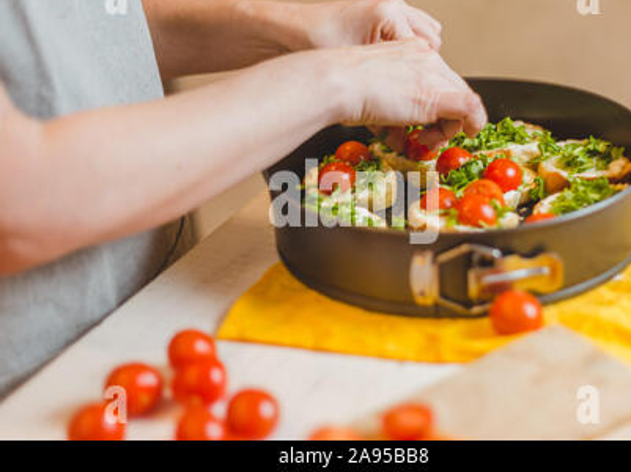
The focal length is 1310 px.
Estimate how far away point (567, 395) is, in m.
0.72
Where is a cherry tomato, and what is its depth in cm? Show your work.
Pixel: (137, 386)
Opposite edges: (117, 367), (156, 405)
Apparent span = √((156 − 117)² + (405 − 367)²) = 54 px
Actual span ≈ 3.1 cm
Depth = focal length × actual span ÷ apparent span = 1310 × 3.1 ÷ 54 = 75.2 cm
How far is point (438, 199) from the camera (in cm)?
89.3
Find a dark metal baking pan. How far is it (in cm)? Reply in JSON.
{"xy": [460, 254], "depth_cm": 78.1}
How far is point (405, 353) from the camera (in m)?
0.79
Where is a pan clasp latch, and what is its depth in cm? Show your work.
Pixel: (483, 276)
Opposite edges: (409, 280), (562, 271)
Apparent span = √((562 − 409)² + (280 − 271)²) = 153 px
Actual span ≈ 9.2 cm
Depth = focal length × actual span ÷ apparent span = 1310 × 9.2 ÷ 153 = 78.8 cm
